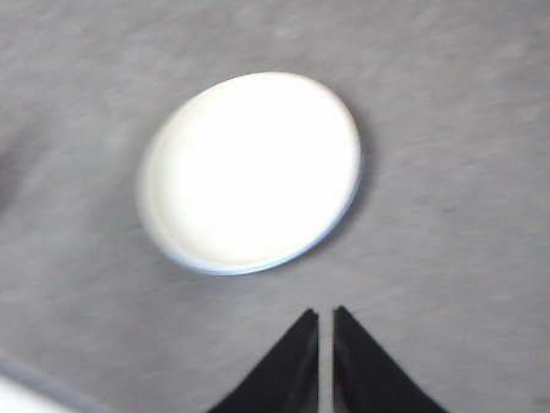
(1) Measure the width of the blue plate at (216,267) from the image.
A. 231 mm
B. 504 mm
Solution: A
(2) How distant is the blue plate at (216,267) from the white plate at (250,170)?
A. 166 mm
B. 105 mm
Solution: B
